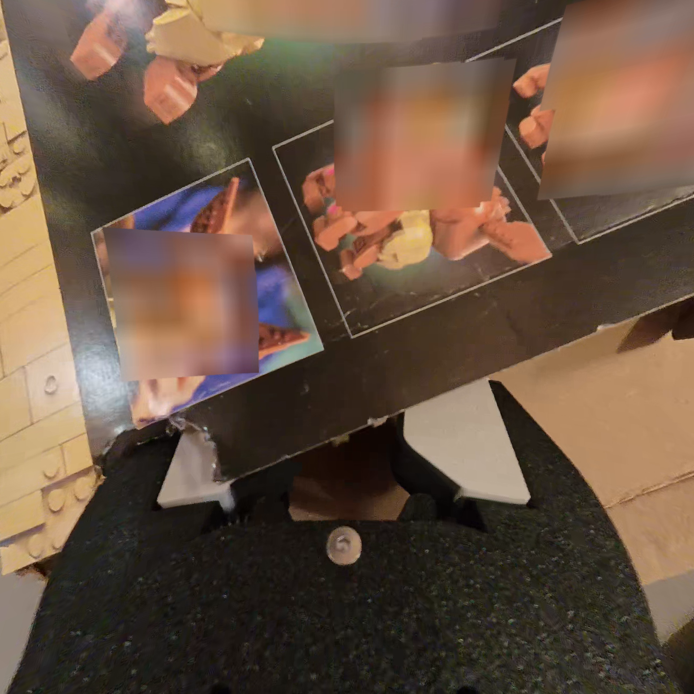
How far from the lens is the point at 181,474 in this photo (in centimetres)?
6.5

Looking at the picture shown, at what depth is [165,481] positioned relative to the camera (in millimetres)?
64

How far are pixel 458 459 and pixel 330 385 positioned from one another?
0.116 ft

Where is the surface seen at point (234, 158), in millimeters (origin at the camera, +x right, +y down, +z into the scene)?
(-30, -50, 78)

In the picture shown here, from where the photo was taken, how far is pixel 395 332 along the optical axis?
62 millimetres

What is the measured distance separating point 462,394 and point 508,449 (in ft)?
0.064

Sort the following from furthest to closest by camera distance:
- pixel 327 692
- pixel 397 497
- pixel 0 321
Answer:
pixel 397 497
pixel 0 321
pixel 327 692

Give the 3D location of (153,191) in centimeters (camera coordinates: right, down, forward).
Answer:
(-5.5, -4.4, 8.2)

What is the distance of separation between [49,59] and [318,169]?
103 millimetres

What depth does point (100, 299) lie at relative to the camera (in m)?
0.080

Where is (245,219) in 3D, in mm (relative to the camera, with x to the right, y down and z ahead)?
(-26, -33, 76)

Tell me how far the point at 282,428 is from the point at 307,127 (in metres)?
0.072

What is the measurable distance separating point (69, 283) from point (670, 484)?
0.231 m

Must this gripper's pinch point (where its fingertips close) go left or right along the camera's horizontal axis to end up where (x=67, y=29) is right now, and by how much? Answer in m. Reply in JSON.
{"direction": "left", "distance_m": 0.088}

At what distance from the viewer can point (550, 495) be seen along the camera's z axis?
0.061 m

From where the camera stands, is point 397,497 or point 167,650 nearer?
point 167,650

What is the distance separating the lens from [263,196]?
0.070 metres

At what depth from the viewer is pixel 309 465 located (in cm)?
14.0

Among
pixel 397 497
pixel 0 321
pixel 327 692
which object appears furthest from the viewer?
pixel 397 497

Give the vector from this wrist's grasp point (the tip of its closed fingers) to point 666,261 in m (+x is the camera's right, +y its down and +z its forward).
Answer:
(0.063, -0.007, -0.087)

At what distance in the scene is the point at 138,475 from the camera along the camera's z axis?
0.065 m

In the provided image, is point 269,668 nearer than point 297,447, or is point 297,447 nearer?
point 269,668

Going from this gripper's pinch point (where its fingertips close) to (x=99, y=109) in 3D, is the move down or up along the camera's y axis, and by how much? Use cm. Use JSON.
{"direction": "up", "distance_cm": 6.1}

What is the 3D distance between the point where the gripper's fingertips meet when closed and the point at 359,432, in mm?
51

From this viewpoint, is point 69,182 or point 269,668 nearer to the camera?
point 269,668

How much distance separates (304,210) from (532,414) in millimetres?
129

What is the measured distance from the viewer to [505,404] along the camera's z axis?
0.272 feet
